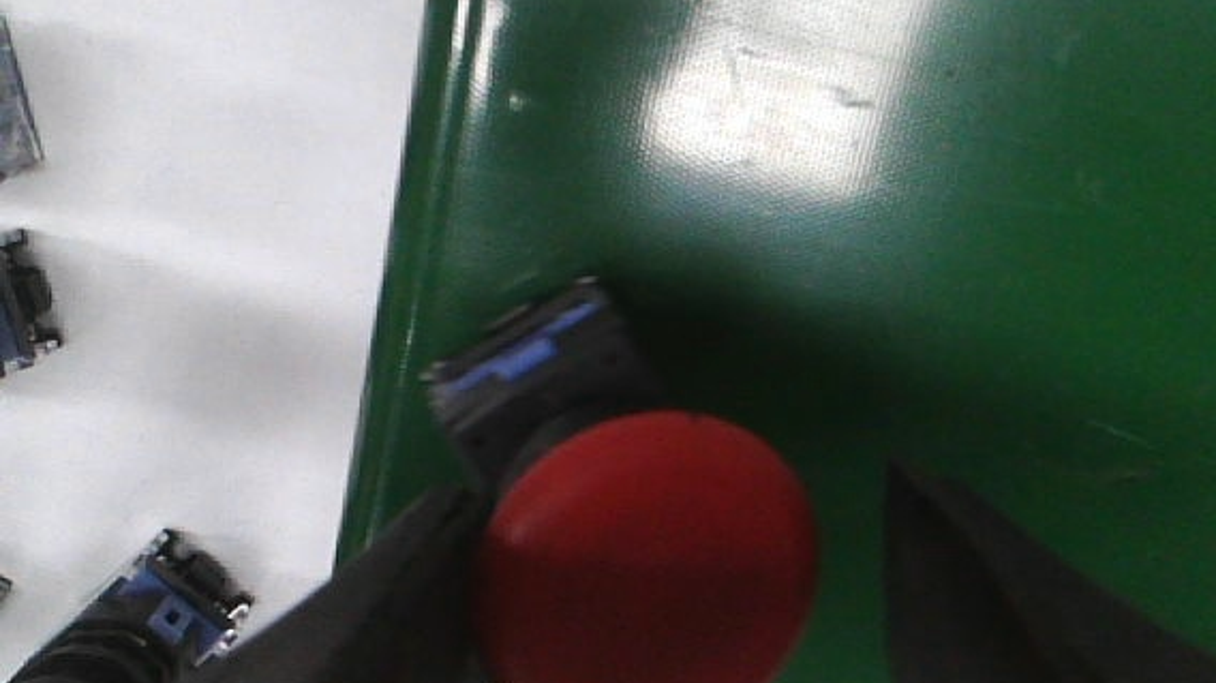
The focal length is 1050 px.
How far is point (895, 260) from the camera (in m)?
0.187
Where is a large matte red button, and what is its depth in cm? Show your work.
Position in the image: (649, 559)
Opposite edges: (477, 566), (812, 594)
Size in the image = √((812 - 477)² + (594 - 566)²) = 336 px
Physical size ≈ 3.6 cm
Depth = focal length · physical size / size in the image = 1050 · 3.6 / 336 = 11.2 cm
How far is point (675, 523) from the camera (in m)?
0.108
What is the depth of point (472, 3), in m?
0.173
